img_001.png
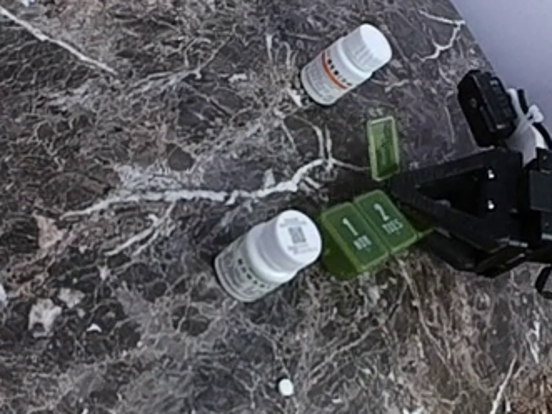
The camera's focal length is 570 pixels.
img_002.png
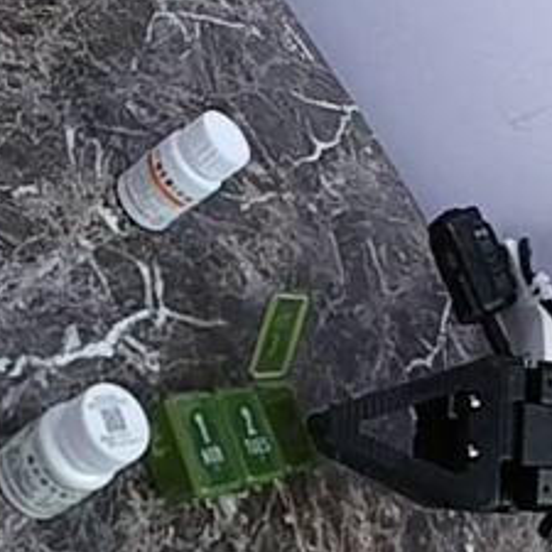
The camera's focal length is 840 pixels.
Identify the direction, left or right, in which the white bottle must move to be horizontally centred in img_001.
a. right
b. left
b. left
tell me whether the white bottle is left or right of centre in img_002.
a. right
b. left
b. left
